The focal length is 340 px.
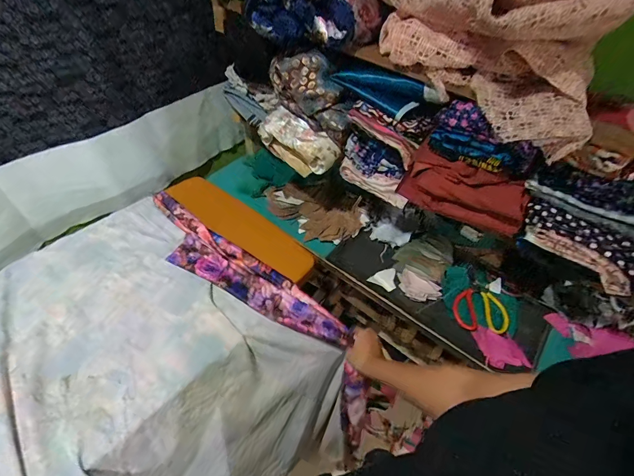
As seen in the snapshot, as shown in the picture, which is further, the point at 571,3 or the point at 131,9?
the point at 131,9

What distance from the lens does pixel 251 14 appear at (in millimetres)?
685

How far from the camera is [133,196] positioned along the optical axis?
1.006 m

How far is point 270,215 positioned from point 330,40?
49.6 cm

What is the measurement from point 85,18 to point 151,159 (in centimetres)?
39.8

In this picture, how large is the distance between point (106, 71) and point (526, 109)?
0.869 metres

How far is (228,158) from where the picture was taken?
3.916 feet

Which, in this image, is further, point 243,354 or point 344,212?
point 344,212

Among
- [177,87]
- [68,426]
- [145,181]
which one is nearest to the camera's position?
[68,426]

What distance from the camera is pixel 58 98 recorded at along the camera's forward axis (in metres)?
0.727

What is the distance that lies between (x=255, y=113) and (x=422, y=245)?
582mm

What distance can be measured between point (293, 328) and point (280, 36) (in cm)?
61.0

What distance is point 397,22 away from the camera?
60.9 centimetres

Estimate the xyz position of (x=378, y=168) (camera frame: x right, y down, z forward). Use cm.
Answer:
(13.9, -15.6, 75.6)

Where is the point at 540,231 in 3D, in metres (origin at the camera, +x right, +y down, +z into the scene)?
(0.404, -0.012, 0.616)

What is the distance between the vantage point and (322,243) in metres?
0.958

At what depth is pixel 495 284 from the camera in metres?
0.865

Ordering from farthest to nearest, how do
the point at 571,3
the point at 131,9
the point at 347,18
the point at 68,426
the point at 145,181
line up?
the point at 145,181
the point at 131,9
the point at 347,18
the point at 68,426
the point at 571,3

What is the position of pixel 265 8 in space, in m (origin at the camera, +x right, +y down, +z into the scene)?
(-0.104, -0.460, 0.669)

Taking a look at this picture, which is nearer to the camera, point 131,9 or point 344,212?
point 131,9

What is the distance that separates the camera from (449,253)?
912 mm

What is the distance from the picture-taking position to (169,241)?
78.6 centimetres

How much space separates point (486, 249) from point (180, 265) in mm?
835
